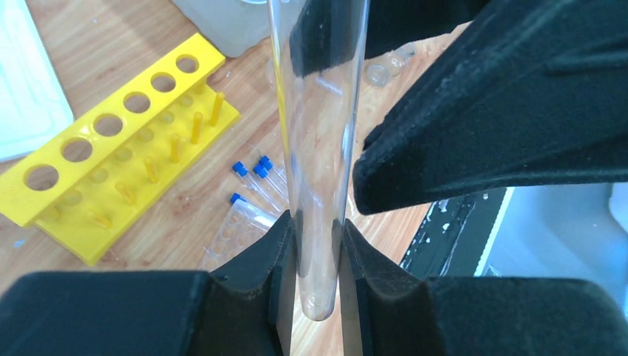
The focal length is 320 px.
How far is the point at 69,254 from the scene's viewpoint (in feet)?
1.03

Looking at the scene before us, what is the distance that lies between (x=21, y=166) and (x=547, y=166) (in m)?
0.33

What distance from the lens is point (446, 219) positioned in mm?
509

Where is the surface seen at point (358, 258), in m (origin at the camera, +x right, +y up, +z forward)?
(0.011, -0.022, 0.093)

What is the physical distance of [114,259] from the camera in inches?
12.87

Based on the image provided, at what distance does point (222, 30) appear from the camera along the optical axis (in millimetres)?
380

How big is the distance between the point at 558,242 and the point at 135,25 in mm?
778

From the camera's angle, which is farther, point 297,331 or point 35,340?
point 297,331

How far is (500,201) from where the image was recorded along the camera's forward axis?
1.843ft

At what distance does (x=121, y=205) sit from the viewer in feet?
1.08

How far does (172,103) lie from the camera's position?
0.31 metres

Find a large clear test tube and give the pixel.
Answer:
[318, 111]

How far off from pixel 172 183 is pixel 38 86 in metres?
0.17

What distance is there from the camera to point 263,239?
0.11 meters

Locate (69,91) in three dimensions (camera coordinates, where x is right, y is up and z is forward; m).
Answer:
(-0.278, 0.100, 0.351)

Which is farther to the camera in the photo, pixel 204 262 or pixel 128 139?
pixel 204 262

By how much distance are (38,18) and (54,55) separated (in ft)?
0.16

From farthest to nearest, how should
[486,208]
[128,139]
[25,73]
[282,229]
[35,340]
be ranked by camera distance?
[486,208], [25,73], [128,139], [282,229], [35,340]
